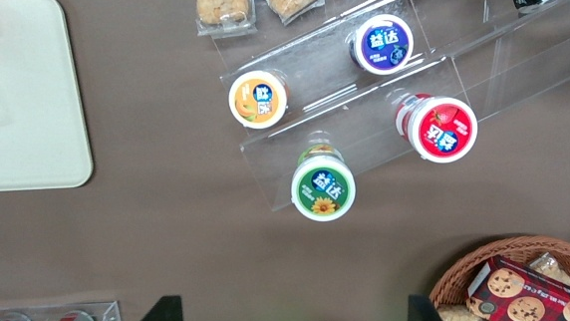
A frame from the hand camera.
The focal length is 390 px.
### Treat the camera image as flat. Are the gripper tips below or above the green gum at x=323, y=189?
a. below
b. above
a. below

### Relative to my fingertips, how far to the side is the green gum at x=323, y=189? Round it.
1 cm to the right

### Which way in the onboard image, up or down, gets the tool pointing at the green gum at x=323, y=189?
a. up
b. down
a. up

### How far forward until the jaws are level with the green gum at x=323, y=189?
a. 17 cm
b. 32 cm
a. 17 cm

